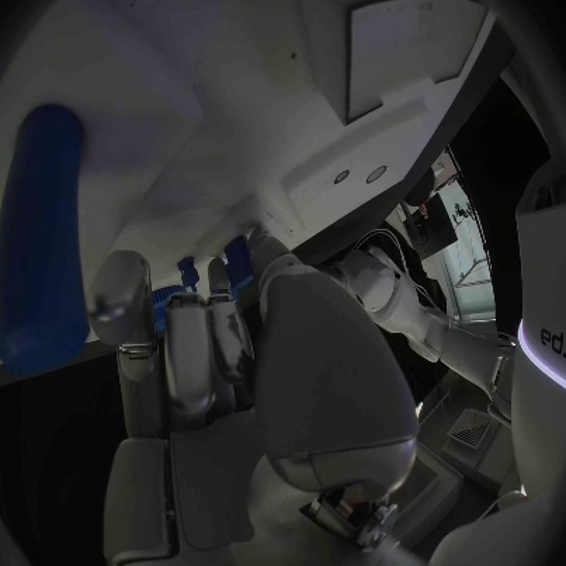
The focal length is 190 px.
- For this image, is the camera closer to the point at 277,222 or not, when compared with the point at 152,218? Answer yes or no.
- No.
- Which one is more in the foreground, the point at 325,131 or the point at 233,252?
- The point at 325,131.
- What is the depth value of the point at 315,176? Report lengths in mm.
- 122 mm.
- The point at 315,176 is how far from the point at 181,229? Report lengths in mm.
- 90 mm.
- Based on this photo, what's the distance between the point at 277,222 and the point at 152,218? Report lengths in mm.
- 100 mm.
- Estimate the camera's range to the point at 181,229. Report lengths in mm.
- 100 mm.
- Does the gap between the lens and the point at 405,290 exceed 540 mm? Answer yes or no.
- No.
